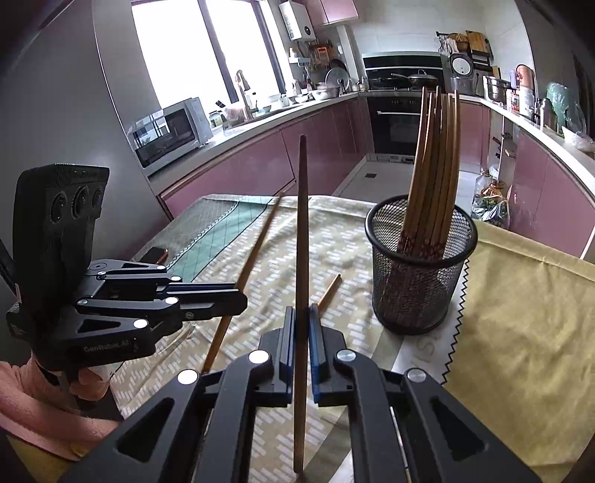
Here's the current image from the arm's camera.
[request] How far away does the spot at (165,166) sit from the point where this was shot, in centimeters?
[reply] 84cm from the camera.
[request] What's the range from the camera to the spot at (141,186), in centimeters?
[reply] I'd say 52cm.
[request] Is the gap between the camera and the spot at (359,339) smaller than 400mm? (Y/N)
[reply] Y
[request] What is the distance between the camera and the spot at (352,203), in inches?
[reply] It's about 14in away.
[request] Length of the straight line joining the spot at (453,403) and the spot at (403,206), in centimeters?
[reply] roughly 17cm
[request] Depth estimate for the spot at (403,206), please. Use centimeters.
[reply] Looks like 19cm.
